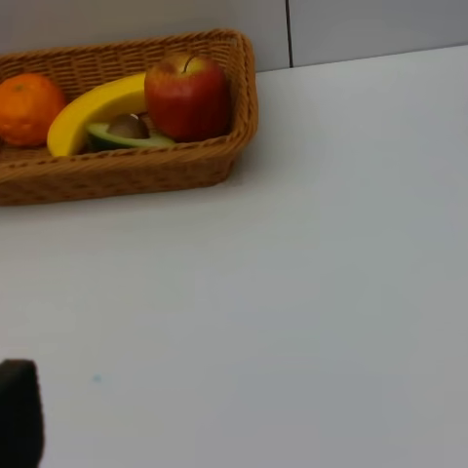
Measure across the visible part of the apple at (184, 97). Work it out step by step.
True span ≈ 7.7 cm
Edges: (145, 103), (230, 91)
Apparent span = sqrt((230 - 145)^2 + (103 - 91)^2) = 86 px
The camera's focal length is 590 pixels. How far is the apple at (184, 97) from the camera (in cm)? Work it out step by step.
Distance = focal length * true span / apparent span = 590 * 7.7 / 86 = 52.8 cm
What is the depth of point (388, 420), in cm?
38.2
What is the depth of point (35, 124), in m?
0.56
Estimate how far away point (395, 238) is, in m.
0.48
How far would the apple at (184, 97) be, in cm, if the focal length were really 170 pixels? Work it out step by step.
Distance = focal length * true span / apparent span = 170 * 7.7 / 86 = 15.2 cm
